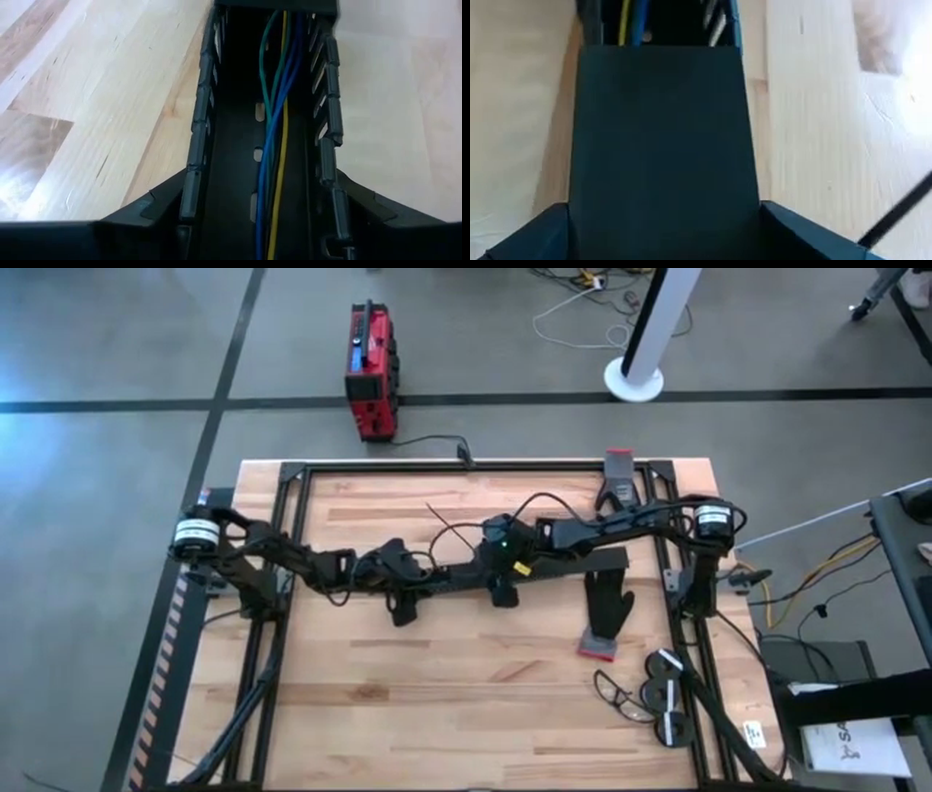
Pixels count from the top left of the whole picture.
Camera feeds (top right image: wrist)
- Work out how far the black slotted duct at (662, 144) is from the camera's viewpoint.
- The photo places the black slotted duct at (662, 144) at a depth of 0.099m.
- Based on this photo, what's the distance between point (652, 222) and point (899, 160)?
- A straight line from point (652, 222) to point (899, 160) would be 0.135m long.
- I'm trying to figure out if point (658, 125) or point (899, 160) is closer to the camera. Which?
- Of point (658, 125) and point (899, 160), nearest the camera position is point (658, 125).
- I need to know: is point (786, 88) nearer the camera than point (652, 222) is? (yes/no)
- no
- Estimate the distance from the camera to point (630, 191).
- Point (630, 191) is at a depth of 0.092m.
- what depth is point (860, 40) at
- Point (860, 40) lies at roughly 0.209m from the camera.
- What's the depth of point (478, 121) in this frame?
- Relative to the camera, point (478, 121) sits at a depth of 0.146m.
